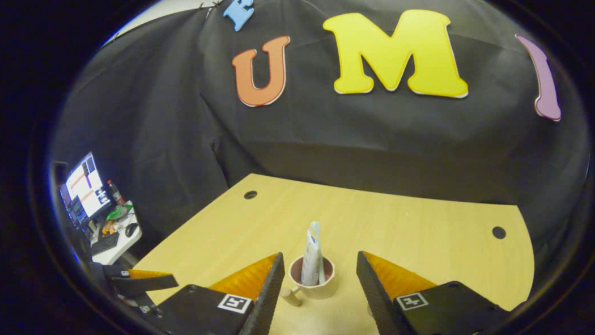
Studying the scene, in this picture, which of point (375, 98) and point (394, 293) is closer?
point (394, 293)

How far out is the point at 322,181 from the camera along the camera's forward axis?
2.135 feet

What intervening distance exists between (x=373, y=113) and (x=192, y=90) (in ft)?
3.17

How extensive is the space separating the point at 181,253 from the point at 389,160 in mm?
723

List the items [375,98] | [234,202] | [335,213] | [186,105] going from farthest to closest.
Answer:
1. [186,105]
2. [234,202]
3. [335,213]
4. [375,98]

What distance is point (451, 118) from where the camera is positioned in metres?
0.30

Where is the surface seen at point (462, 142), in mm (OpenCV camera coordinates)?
(394, -78, 304)

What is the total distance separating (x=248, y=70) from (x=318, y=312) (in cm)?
92.1

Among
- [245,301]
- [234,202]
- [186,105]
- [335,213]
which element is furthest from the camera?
[186,105]

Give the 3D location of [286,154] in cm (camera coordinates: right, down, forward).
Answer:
(-4.3, -5.6, 69.4)

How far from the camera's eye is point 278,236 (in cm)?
46.0

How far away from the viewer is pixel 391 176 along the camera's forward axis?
486mm

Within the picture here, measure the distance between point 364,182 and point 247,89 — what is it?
0.64 m

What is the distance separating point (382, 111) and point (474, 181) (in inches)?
13.80

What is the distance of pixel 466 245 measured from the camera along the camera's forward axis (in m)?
0.25

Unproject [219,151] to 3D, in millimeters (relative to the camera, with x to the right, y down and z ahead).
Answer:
(-454, -107, 987)

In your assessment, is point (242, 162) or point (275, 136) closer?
point (275, 136)

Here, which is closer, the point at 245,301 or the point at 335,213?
the point at 245,301

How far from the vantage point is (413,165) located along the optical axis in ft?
1.39

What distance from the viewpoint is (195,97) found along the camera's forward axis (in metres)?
0.85

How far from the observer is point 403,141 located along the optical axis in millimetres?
414

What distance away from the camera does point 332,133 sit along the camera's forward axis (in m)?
0.54

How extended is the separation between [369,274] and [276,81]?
0.69 metres
